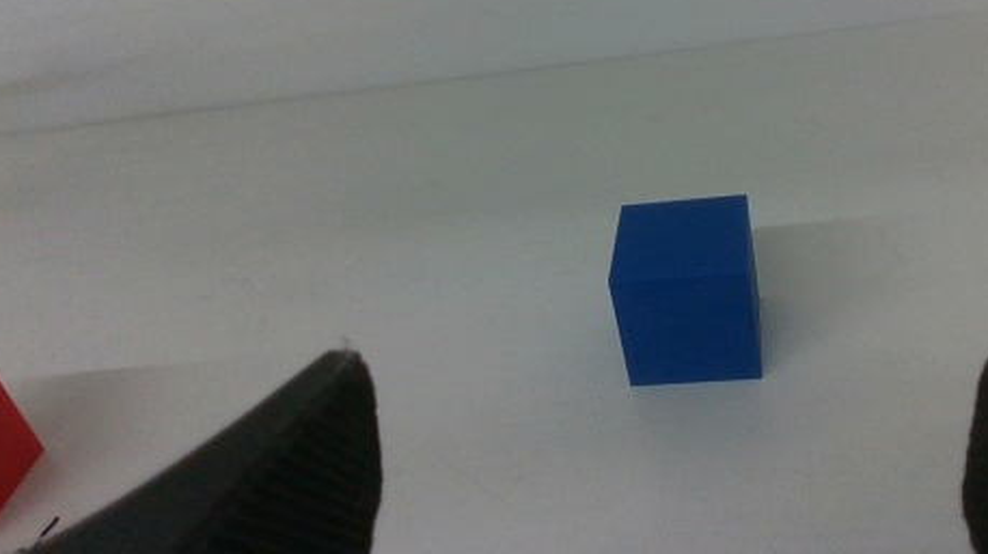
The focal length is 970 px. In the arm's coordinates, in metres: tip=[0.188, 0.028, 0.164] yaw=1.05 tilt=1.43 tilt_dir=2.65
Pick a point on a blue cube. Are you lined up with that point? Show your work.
Blue cube: at (684, 289)
Where the gripper would land if lowered straight down: below the picture
Error right in the picture ≈ -0.002 m
Error up in the picture ≈ 0.184 m
Picture right, in the arm's axes = (cos(yaw), sin(yaw)) = (cos(1.05), sin(1.05)) = (0.498, 0.867)
Picture up, in the arm's axes = (-sin(yaw), cos(yaw)) = (-0.867, 0.498)
Move = error right × picture right + error up × picture up = -0.002 × (0.498, 0.867) + 0.184 × (-0.867, 0.498) = (-0.161, 0.090) m
New position = tip + move = (0.188, 0.028) + (-0.161, 0.090) = (0.027, 0.118) m
Distance to move = √((-0.161)² + 0.090²) = 0.184 m
Lined up (within 0.02 m)? 0.184 ≥ 0.02, so no
